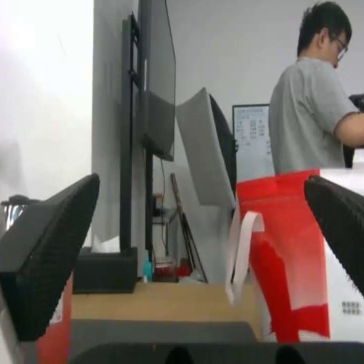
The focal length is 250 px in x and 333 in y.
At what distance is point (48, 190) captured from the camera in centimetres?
93.0

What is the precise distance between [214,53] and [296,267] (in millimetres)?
3366

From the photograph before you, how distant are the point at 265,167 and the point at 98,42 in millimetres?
2435

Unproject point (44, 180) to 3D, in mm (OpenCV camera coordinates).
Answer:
(-525, -3, 931)

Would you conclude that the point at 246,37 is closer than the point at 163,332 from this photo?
No

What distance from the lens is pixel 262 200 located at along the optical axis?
1.213ft

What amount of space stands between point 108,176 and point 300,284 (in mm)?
900

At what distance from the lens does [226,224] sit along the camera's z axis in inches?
136.55

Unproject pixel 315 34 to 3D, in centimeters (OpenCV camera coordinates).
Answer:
(69.7, -57.6, 126.7)

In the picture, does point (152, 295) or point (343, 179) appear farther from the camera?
point (152, 295)

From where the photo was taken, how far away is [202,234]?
3533mm

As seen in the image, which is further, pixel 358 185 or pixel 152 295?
pixel 152 295

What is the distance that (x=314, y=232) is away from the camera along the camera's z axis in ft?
1.017

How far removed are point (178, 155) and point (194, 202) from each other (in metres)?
0.549

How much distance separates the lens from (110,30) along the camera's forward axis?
110.9 cm

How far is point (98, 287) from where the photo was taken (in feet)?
2.624

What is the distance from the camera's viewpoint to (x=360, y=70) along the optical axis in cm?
315.3
